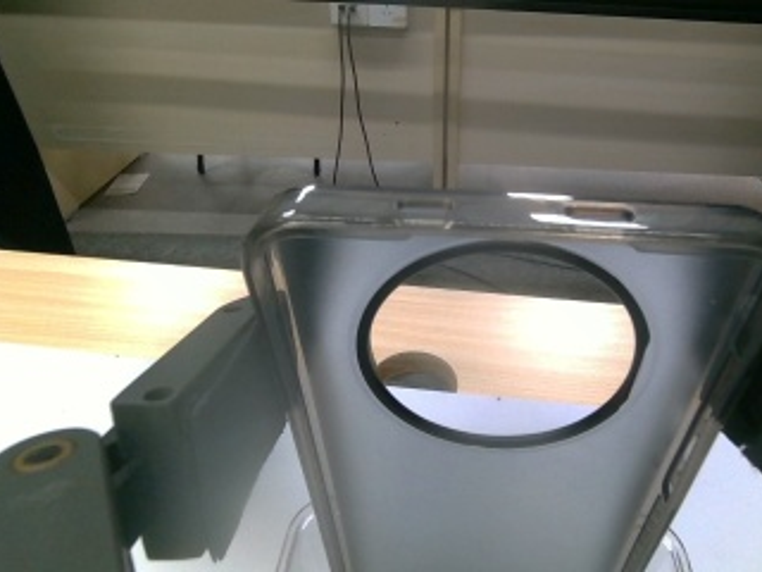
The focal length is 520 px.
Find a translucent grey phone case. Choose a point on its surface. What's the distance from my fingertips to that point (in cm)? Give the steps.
Where the fingertips would meet: at (492, 315), depth ≈ 11.2 cm
Translucent grey phone case: at (439, 496), depth ≈ 9.9 cm
Forward = object depth − fingertip depth = 9.9 − 11.2 = -1.3 cm
Right of the fingertips ≈ -1.1 cm
Down from the fingertips ≈ 3.4 cm
Straight-line distance = √(forward² + right² + down²) = √((-1.3)² + (-1.1)² + 3.4²) = 3.8 cm
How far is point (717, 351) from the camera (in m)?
0.07
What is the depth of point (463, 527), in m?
0.11
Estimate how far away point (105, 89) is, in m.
1.29
